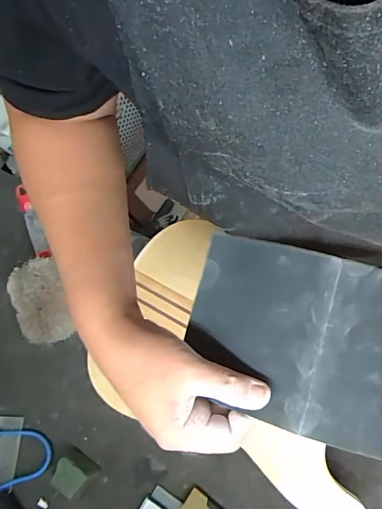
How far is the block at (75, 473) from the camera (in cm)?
55.4
